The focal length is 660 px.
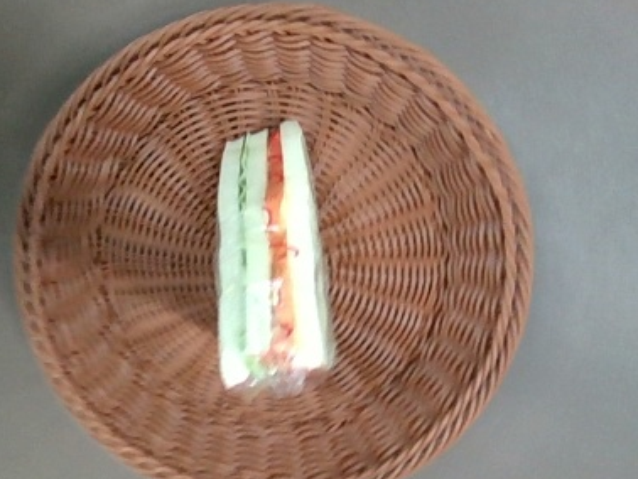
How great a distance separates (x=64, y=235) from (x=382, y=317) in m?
0.201

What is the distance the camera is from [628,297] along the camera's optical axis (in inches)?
17.12

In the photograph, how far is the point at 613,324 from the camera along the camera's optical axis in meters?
0.438

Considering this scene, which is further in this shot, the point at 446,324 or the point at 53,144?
the point at 446,324

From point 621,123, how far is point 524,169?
62mm

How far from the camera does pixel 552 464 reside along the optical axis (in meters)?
0.455

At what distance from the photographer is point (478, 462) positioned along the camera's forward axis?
1.489ft

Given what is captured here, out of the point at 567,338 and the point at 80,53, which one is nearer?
the point at 80,53

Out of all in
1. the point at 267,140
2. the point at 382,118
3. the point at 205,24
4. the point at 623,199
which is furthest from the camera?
the point at 623,199

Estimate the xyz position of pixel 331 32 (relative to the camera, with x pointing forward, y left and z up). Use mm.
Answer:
(342, -6, 105)

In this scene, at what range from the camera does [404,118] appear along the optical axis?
0.382 metres

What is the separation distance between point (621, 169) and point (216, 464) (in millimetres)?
311

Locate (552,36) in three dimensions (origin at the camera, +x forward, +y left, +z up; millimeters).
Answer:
(404, -136, 118)

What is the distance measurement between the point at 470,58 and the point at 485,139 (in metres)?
0.073

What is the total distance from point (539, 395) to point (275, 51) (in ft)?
0.922

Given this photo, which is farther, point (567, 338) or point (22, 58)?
point (567, 338)

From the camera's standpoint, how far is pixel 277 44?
356 millimetres

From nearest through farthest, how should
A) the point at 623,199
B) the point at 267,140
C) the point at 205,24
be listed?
1. the point at 205,24
2. the point at 267,140
3. the point at 623,199

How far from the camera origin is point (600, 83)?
1.345ft

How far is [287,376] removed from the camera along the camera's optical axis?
0.302 m

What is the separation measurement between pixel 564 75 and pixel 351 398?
23.8 centimetres

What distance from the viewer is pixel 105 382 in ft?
1.309

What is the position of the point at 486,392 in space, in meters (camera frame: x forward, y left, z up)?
(0.382, -0.097, -0.089)
